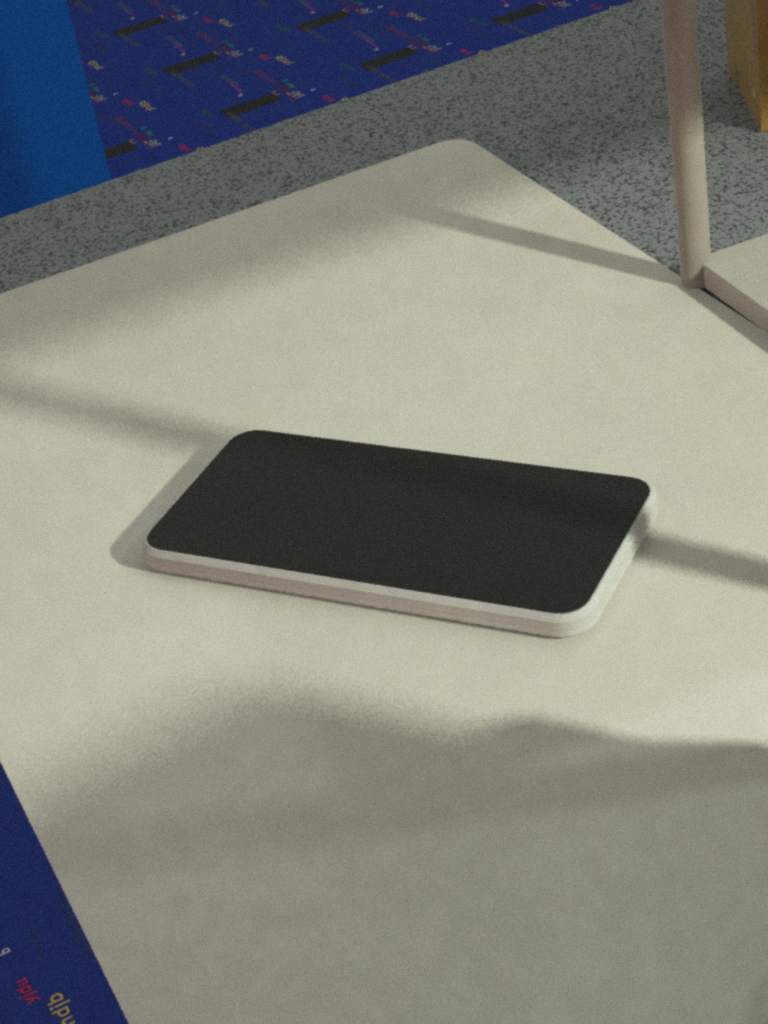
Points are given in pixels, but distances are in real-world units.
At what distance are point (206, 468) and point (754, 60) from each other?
30.7cm

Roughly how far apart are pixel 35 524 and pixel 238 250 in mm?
186

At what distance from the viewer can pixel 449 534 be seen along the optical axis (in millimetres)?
555

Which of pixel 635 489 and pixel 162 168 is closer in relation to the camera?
pixel 635 489

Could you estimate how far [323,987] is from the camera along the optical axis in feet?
1.414

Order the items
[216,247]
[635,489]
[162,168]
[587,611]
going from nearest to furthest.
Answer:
[587,611], [635,489], [216,247], [162,168]

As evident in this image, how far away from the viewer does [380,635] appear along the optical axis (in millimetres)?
534

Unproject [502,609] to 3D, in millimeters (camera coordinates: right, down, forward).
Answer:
(33, 27, 523)

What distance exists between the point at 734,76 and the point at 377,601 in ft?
1.237

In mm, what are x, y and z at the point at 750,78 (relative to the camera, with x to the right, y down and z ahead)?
(150, -177, 775)

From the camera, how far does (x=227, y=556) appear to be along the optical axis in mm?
563

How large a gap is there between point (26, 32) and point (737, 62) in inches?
59.70

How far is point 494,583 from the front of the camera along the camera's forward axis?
1.746ft

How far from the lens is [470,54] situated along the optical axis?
2.643 metres

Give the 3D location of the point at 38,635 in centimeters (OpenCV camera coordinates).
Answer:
(-10.2, 3.6, 55.9)

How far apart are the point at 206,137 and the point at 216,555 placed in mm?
2053

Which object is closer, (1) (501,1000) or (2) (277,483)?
(1) (501,1000)

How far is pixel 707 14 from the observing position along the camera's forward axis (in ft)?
2.901

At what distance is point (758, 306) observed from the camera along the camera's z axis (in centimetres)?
63.6

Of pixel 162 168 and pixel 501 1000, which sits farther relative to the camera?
pixel 162 168

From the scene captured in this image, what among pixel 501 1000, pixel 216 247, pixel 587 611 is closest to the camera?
pixel 501 1000

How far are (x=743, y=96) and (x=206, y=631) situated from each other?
0.384m

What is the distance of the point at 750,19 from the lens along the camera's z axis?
75.6 centimetres
